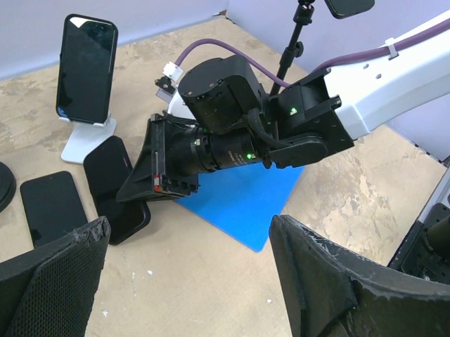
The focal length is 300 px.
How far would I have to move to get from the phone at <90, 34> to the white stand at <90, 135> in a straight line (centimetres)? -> 16.1 cm
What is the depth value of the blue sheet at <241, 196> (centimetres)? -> 50.0 cm
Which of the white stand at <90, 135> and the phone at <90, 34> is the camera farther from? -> the white stand
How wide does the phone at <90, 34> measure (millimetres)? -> 75 mm
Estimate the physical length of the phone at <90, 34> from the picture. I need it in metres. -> 0.149 m
